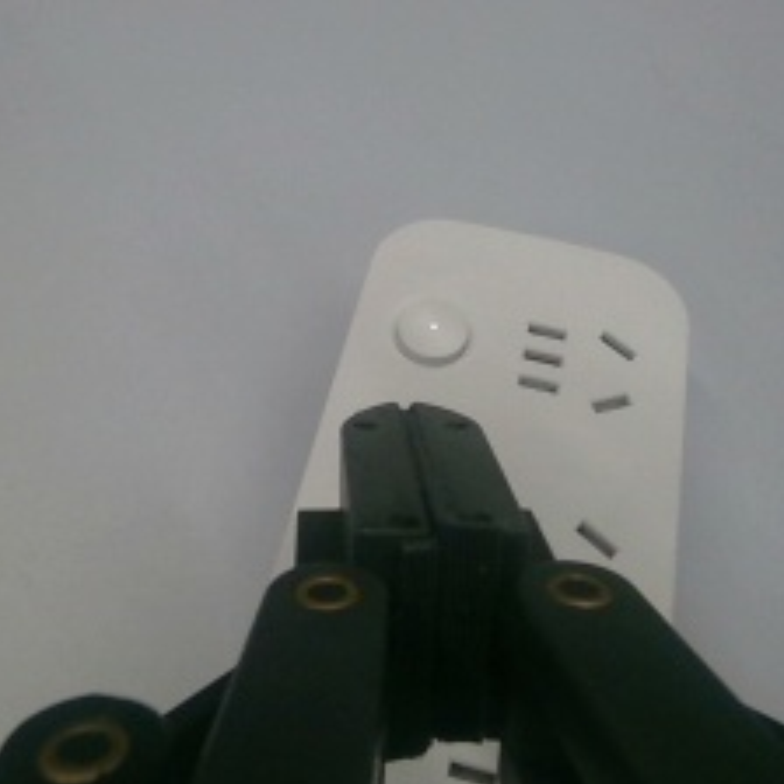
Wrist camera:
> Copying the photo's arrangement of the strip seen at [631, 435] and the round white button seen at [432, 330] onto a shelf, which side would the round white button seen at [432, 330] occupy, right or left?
left
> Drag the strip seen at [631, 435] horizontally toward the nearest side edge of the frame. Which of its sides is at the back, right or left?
left
